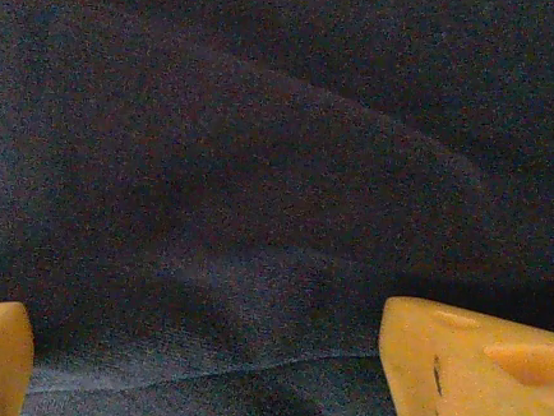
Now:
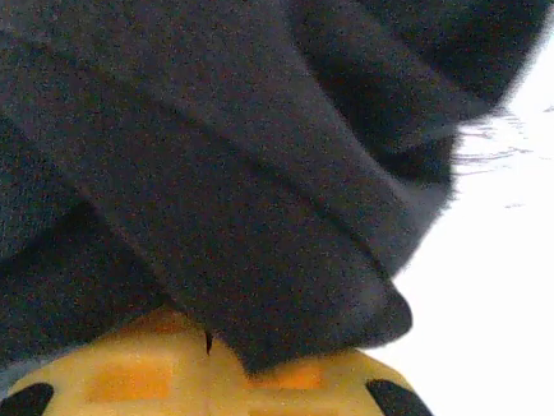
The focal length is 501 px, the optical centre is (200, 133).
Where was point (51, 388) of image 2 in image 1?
on the gripper
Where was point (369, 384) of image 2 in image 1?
on the gripper
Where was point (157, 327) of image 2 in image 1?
on the gripper
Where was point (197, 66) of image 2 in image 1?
out of view
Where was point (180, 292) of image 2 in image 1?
moved
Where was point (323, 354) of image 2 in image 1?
on the gripper
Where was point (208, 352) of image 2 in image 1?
on the gripper
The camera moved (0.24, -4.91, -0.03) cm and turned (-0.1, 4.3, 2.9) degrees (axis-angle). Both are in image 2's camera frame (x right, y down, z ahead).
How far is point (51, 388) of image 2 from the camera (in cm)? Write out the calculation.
Same point in image 1: it moves with the camera, so can't triangulate
Depth by eye ≈ 6.2 cm
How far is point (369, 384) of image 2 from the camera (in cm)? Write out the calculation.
Same point in image 1: it moves with the camera, so can't triangulate
Depth by eye ≈ 6.2 cm
